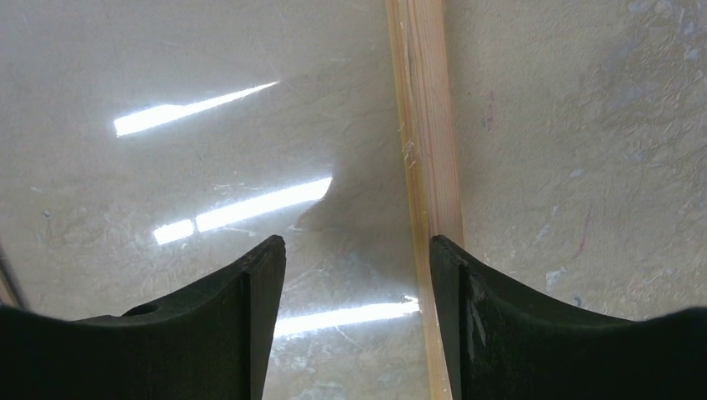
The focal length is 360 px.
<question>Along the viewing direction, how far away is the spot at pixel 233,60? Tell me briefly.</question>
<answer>In camera coordinates, the spot at pixel 233,60 has a depth of 0.161 m.</answer>
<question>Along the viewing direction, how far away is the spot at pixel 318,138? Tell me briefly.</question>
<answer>In camera coordinates, the spot at pixel 318,138 has a depth of 0.166 m.</answer>
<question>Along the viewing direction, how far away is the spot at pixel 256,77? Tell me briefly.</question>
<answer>In camera coordinates, the spot at pixel 256,77 has a depth of 0.162 m.</answer>
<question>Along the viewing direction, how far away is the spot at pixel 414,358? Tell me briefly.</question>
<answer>In camera coordinates, the spot at pixel 414,358 has a depth of 0.188 m.</answer>
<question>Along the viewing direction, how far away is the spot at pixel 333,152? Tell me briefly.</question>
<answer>In camera coordinates, the spot at pixel 333,152 has a depth of 0.167 m.</answer>
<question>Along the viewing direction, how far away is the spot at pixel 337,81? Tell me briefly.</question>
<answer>In camera coordinates, the spot at pixel 337,81 has a depth of 0.160 m.</answer>
